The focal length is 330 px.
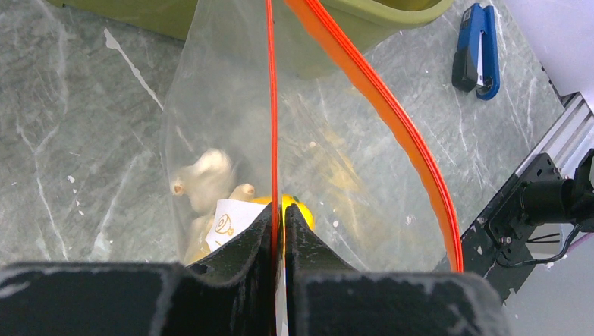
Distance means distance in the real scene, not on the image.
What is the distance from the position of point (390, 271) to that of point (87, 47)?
1.300ft

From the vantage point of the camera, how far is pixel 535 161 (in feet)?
1.718

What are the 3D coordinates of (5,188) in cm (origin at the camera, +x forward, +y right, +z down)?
(26.0, -23.5, 1.7)

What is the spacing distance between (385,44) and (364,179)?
19.2cm

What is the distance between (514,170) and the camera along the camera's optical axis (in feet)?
1.672

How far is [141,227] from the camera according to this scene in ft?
0.965

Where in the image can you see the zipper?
(272, 100)

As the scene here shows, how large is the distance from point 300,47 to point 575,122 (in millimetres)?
564

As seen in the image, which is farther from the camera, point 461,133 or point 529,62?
point 529,62

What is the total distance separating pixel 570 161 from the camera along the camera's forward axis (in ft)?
1.869

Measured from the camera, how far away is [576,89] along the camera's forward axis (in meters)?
0.619

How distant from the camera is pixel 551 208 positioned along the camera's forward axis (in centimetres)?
45.1

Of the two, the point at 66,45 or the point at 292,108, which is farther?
the point at 292,108

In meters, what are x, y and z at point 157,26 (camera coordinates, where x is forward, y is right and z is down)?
(0.309, -0.132, -0.134)

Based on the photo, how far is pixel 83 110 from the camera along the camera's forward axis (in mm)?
291

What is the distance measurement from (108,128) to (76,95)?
0.039m

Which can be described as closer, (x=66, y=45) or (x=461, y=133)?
(x=66, y=45)

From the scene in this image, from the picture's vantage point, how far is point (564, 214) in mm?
440
